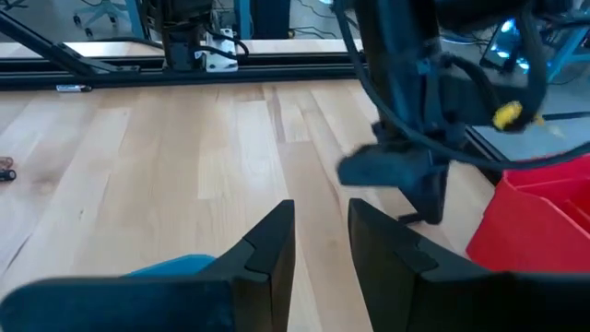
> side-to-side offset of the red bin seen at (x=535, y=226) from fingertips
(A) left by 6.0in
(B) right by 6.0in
(B)
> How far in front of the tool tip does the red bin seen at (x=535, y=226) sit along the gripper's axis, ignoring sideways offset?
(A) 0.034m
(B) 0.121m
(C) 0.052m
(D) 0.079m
(D)
